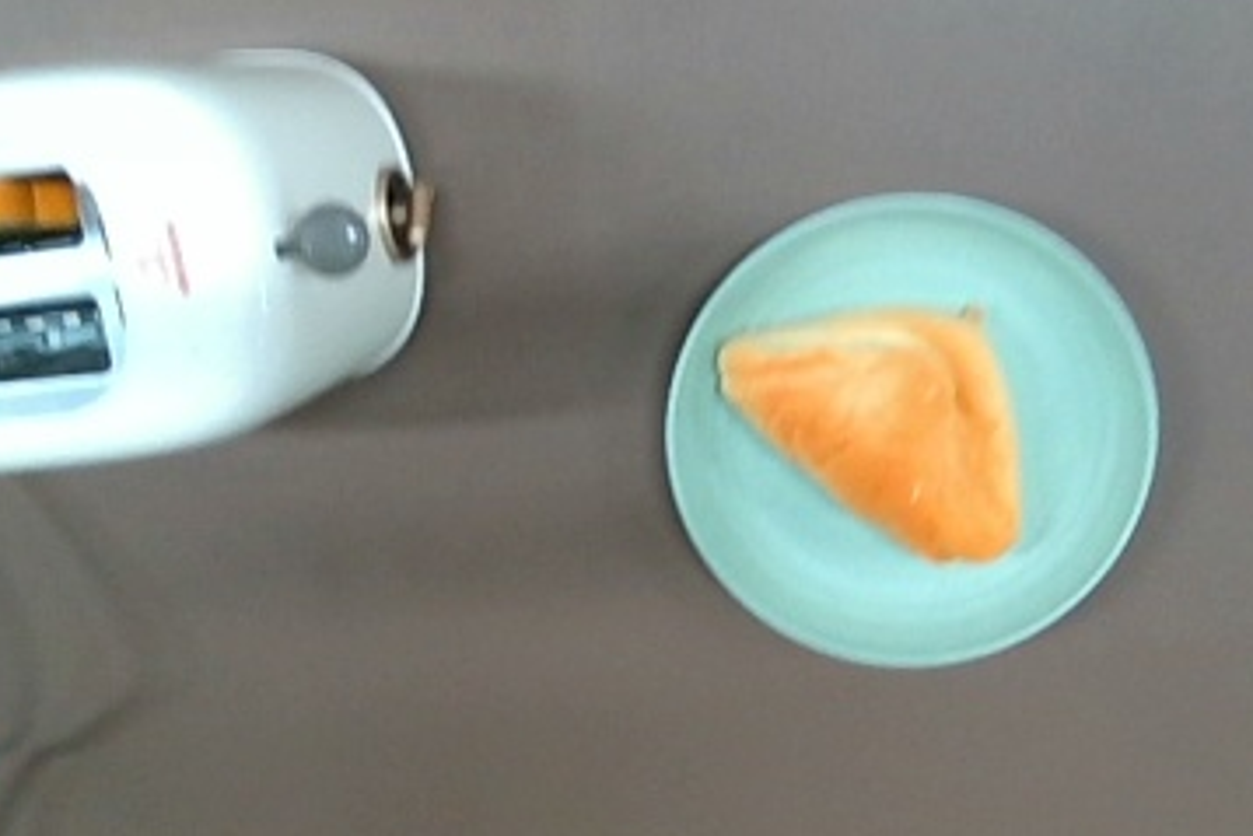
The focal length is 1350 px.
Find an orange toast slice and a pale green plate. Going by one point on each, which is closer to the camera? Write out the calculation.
Orange toast slice: pixel (883, 397), depth ≈ 53.4 cm
Pale green plate: pixel (792, 554), depth ≈ 59.1 cm
Comparison: 53.4 < 59.1
Answer: orange toast slice
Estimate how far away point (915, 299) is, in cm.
55.7
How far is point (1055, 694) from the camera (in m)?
0.60
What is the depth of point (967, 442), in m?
0.55
